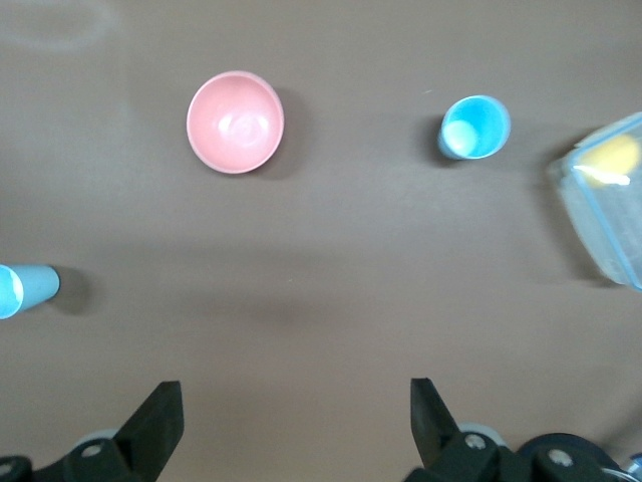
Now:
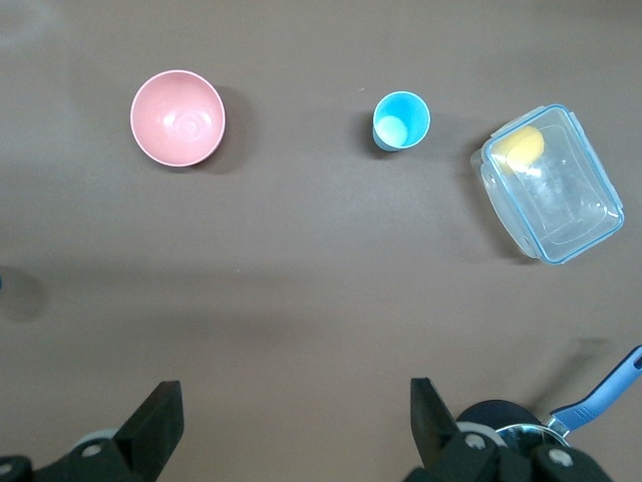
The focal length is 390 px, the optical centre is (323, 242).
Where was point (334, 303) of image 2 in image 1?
[389, 319]
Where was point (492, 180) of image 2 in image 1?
[575, 194]
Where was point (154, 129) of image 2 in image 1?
[210, 133]
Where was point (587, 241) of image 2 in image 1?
out of view
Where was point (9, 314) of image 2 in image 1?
[68, 313]
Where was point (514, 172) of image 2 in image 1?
[602, 187]
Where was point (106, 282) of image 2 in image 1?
[159, 286]
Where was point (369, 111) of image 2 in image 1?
[437, 116]
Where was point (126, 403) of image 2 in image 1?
hidden
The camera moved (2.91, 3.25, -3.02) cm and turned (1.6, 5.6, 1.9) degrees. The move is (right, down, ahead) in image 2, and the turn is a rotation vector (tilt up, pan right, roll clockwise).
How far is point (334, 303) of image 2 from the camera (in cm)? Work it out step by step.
In image 1: (389, 319)
Lens distortion: small
With the camera's turn undone = (389, 319) rotated by (-1.6, -5.6, -1.9) degrees = (353, 328)
Parallax in y = 328 − 303 = 25 px
Pixels from centre = 328 − 242 = 86 px
Depth = (focal length × move down − pixels from centre × move ahead) / parallax = (390 × 3.25 − 86 × (-3.02)) / 25 = (1267.5 − (-259.72)) / 25 = 1527.22 / 25 = 61.1 cm
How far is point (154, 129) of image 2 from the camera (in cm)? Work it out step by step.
In image 1: (210, 133)
Lens distortion: small
With the camera's turn undone = (210, 133) rotated by (-1.6, -5.6, -1.9) degrees = (165, 146)
Parallax in y = 146 − 129 = 17 px
Pixels from centre = 146 − 242 = -96 px
Depth = (focal length × move down − pixels from centre × move ahead) / parallax = (390 × 3.25 − (-96) × (-3.02)) / 17 = (1267.5 − 289.92) / 17 = 977.58 / 17 = 57.5 cm
